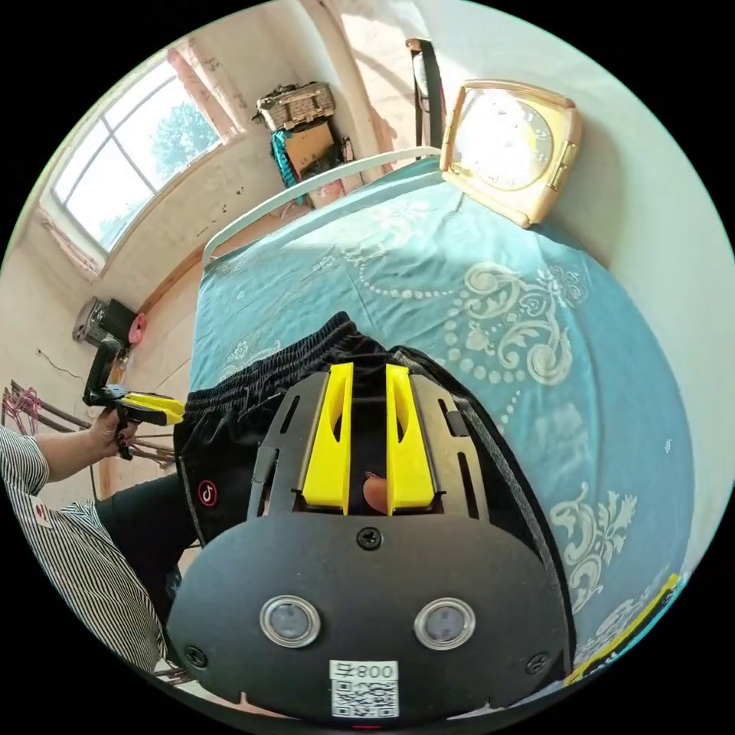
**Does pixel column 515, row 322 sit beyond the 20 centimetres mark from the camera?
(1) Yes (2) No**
1

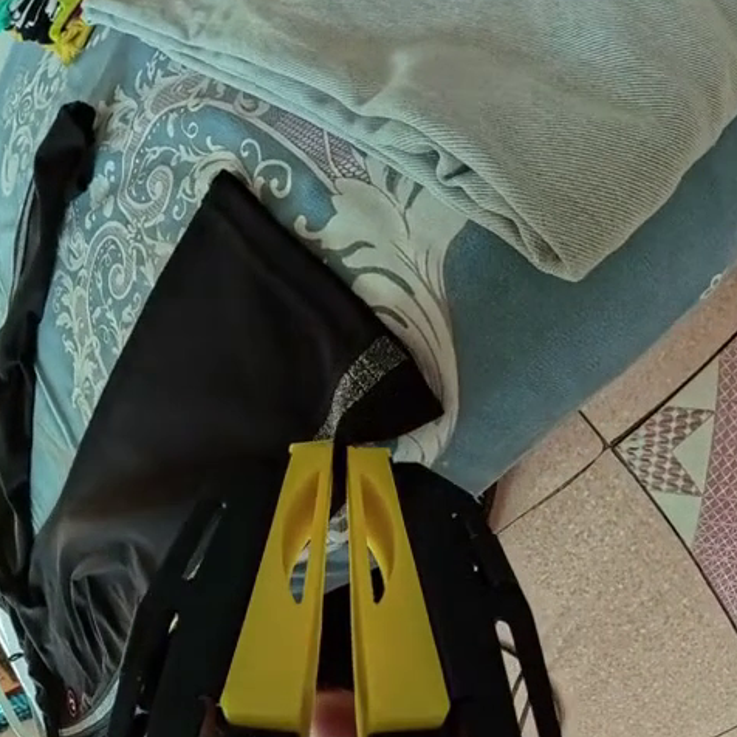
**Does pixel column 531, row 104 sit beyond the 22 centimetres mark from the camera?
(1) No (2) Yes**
1

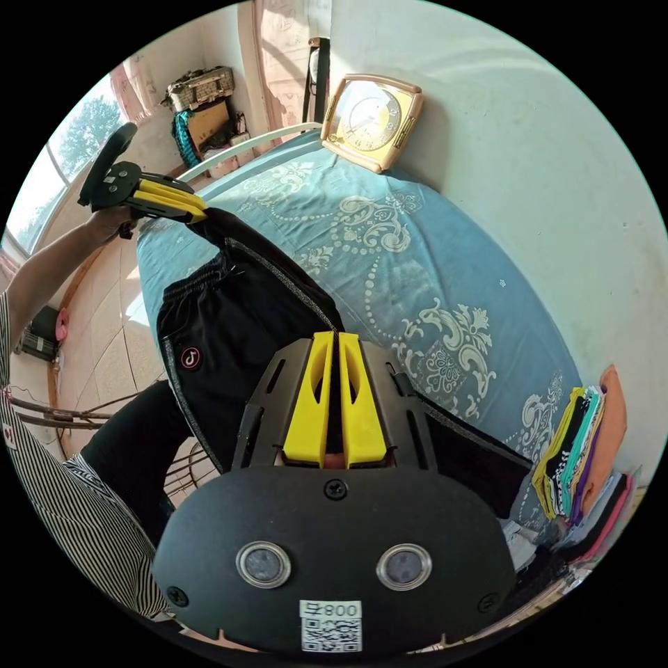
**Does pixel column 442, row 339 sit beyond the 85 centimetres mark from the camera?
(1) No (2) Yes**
1

